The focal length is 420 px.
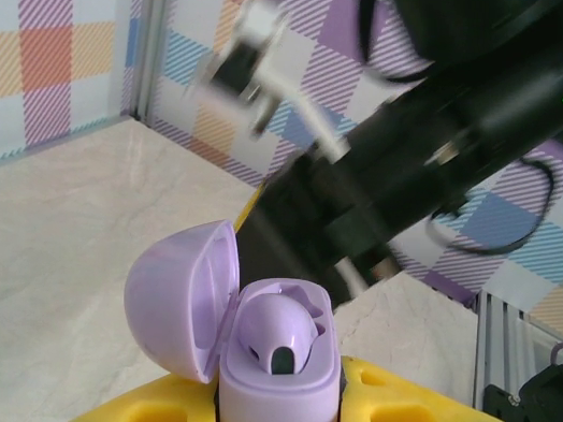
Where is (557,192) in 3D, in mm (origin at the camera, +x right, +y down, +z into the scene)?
(411, -27, 630)

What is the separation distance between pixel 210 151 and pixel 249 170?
0.306 feet

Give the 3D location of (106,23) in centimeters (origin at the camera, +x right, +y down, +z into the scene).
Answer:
(-28.4, -30.5, 68.8)

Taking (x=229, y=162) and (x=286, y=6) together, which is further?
(x=229, y=162)

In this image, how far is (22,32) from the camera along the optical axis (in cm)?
56.1

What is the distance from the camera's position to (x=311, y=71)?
0.706m

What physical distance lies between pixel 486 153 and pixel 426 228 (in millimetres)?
578

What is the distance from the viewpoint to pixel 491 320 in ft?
2.226

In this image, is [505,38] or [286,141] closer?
[505,38]

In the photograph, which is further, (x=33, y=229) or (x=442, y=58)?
(x=33, y=229)

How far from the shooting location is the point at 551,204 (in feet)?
2.095

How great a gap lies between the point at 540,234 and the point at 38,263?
28.14 inches

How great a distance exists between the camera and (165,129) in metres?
0.874

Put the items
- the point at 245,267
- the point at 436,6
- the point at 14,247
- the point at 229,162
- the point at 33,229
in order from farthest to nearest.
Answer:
the point at 229,162 > the point at 33,229 > the point at 14,247 > the point at 245,267 > the point at 436,6

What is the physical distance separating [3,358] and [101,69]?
516 mm

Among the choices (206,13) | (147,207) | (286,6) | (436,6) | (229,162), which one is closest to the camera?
(436,6)

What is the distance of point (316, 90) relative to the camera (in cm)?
71.5

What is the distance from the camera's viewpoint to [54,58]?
0.628 metres

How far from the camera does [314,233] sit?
18.2cm

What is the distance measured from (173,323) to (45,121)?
2.354 ft

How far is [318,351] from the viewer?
6.8cm

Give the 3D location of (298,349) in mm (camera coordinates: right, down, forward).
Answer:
(3, 21, 64)

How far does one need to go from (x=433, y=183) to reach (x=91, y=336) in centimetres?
38.7
